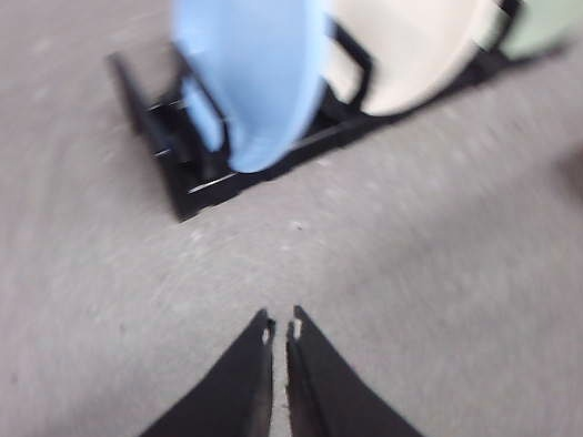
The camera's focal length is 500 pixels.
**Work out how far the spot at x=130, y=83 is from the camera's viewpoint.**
37.5 centimeters.

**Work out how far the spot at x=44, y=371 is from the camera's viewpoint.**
33.3 centimeters.

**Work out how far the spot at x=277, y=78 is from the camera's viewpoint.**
36.4 centimeters.

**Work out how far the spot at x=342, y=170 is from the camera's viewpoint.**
42.2 centimeters.

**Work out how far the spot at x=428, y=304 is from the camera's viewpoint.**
35.1 centimeters.

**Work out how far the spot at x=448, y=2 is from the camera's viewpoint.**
37.7 centimeters.

